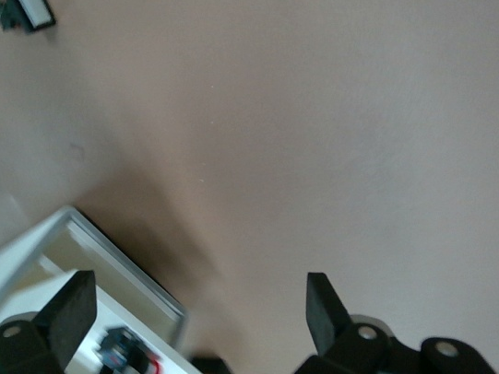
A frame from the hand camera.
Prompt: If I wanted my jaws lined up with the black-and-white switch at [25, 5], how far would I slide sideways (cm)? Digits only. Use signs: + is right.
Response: -19

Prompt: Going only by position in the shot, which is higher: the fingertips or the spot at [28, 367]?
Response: the fingertips

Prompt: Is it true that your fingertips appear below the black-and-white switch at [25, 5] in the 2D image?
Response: yes

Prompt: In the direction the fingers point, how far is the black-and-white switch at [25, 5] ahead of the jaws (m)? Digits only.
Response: 0.21

